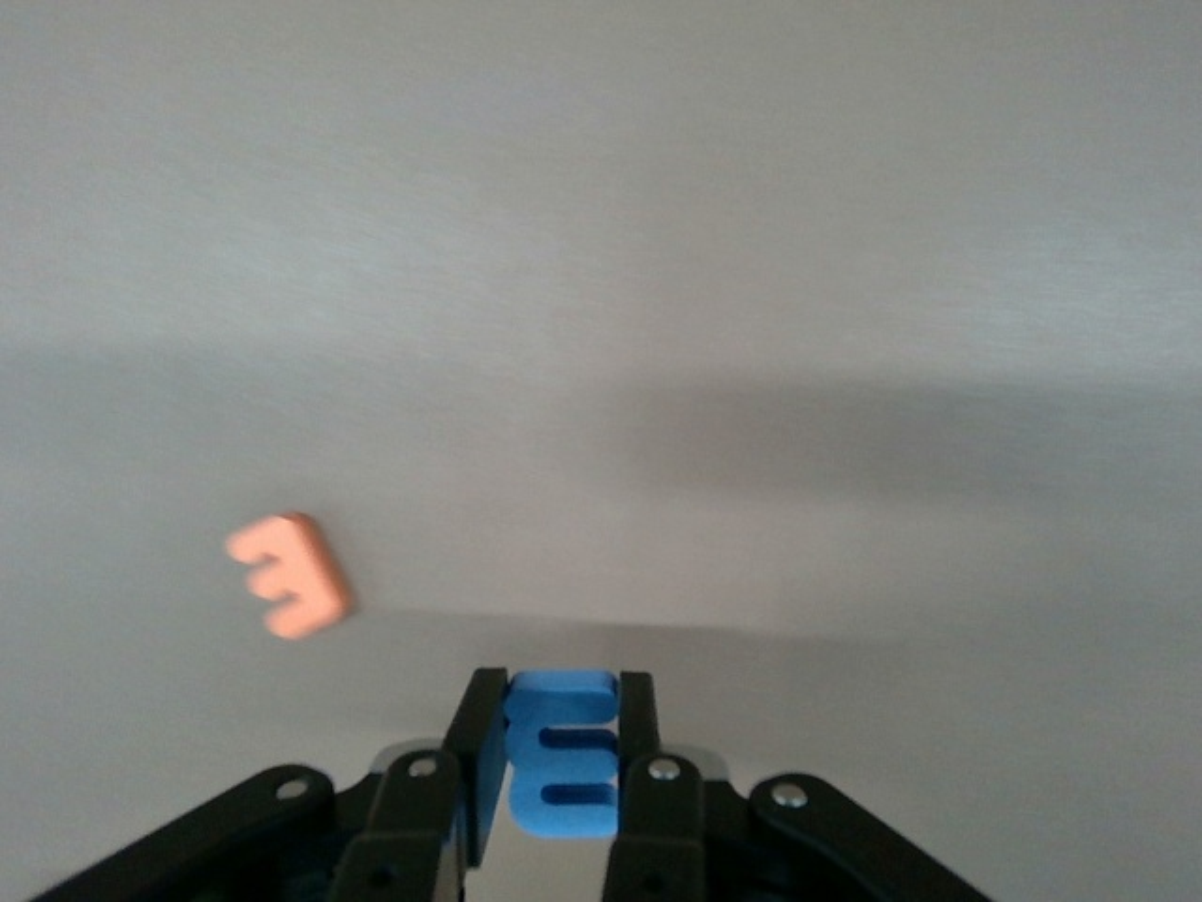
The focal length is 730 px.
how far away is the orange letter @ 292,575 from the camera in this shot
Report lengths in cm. Maybe 19.8 cm.
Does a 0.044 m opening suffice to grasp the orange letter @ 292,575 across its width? yes
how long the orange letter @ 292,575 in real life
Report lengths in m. Roughly 0.034 m at its longest.
